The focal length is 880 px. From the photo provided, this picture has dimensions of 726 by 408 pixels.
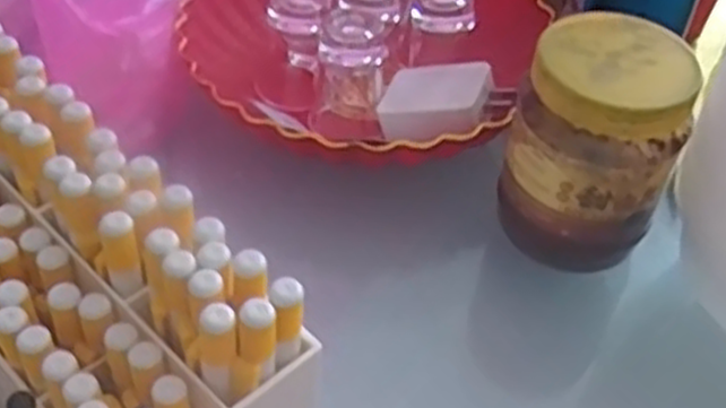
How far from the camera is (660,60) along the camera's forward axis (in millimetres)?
382

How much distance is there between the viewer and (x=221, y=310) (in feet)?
0.78

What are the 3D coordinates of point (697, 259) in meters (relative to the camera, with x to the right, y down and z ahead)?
(0.153, 0.025, 0.407)

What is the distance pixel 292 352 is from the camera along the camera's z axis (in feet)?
0.84

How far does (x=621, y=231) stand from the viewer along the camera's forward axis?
40.5 cm

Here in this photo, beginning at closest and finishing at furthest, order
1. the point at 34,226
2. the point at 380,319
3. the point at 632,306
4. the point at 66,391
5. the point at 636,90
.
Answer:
the point at 66,391
the point at 34,226
the point at 636,90
the point at 632,306
the point at 380,319

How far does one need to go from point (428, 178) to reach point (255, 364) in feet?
0.80

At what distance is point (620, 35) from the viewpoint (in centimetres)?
39.1

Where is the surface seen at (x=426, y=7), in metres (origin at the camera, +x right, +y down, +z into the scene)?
(0.035, -0.107, 0.482)

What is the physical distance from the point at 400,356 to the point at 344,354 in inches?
1.33

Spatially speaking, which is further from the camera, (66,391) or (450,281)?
(450,281)

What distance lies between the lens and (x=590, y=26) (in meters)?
0.39

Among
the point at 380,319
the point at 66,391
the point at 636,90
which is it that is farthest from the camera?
the point at 380,319

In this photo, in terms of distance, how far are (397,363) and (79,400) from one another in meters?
0.31

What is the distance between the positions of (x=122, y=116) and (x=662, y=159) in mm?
268

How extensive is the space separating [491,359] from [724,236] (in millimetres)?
174

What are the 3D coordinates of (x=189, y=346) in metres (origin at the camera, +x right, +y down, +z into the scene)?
(-0.049, 0.040, 0.250)

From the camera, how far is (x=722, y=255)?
391 mm

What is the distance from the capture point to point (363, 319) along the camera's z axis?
52.0 cm

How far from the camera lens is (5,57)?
31.3cm

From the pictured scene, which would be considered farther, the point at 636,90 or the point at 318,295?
the point at 318,295

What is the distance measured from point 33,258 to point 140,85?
7.46 inches
